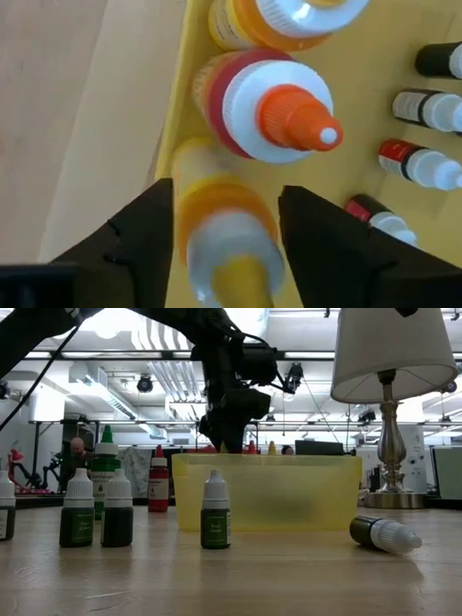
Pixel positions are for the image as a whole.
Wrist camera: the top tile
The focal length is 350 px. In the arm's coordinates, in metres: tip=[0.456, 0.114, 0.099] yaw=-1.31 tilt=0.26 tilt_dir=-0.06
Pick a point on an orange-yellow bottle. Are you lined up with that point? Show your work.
Orange-yellow bottle: pixel (212, 213)
Spot straight below the gripper: (231, 196)
Error right in the image ≈ -0.006 m
Error up in the image ≈ -0.004 m
Image right, in the arm's axes = (cos(yaw), sin(yaw)) = (cos(-1.31), sin(-1.31)) = (0.258, -0.966)
Image up, in the arm's axes = (-sin(yaw), cos(yaw)) = (0.966, 0.258)
Move = error right × image right + error up × image up = -0.006 × (0.258, -0.966) + (-0.004) × (0.966, 0.258) = (-0.005, 0.005) m
Goal = tip + move = (0.456, 0.114) + (-0.005, 0.005) = (0.451, 0.119) m
Distance to move = √((-0.005)² + 0.005²) = 0.007 m
Lined up (within 0.02 m)? 0.007 < 0.02, so yes
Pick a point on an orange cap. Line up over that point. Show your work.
Orange cap: pixel (274, 112)
Spot straight below the gripper: (231, 196)
Error right in the image ≈ 0.006 m
Error up in the image ≈ 0.026 m
Image right, in the arm's axes = (cos(yaw), sin(yaw)) = (cos(-1.31), sin(-1.31)) = (0.258, -0.966)
Image up, in the arm's axes = (-sin(yaw), cos(yaw)) = (0.966, 0.258)
Move = error right × image right + error up × image up = 0.006 × (0.258, -0.966) + 0.026 × (0.966, 0.258) = (0.027, 0.001) m
Goal = tip + move = (0.456, 0.114) + (0.027, 0.001) = (0.483, 0.115) m
Distance to move = √(0.027² + 0.001²) = 0.027 m
Lined up already (within 0.02 m)? 0.027 ≥ 0.02, so no
